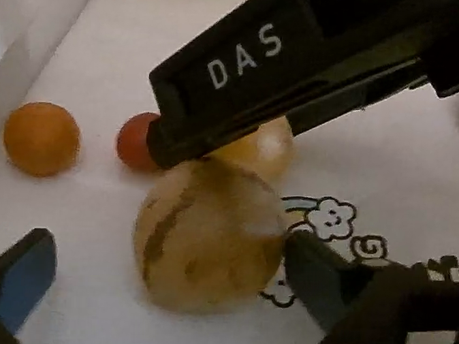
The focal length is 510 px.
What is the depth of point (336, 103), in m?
0.177
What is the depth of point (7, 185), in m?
0.206
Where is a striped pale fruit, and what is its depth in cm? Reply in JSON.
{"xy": [208, 243], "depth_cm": 14.0}
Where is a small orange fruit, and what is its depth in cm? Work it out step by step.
Position in the image: (41, 139)
Opposite edges: (2, 140), (81, 140)
Apparent span = 81 − 2 = 79 px
Actual span ≈ 3.3 cm
Depth = focal length × actual span / apparent span = 510 × 3.3 / 79 = 21.3 cm
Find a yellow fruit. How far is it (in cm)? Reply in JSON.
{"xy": [268, 149], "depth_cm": 18.6}
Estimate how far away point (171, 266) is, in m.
0.143
